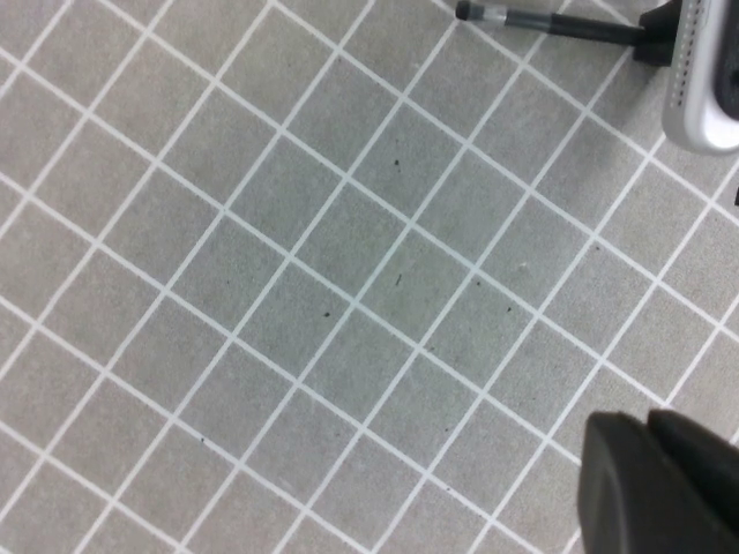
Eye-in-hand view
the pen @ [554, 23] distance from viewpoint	34 centimetres.
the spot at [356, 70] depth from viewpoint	34 centimetres.
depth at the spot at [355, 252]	33 centimetres.
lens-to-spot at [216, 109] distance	33 centimetres.
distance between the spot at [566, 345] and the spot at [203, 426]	18 centimetres.
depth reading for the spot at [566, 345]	34 centimetres.
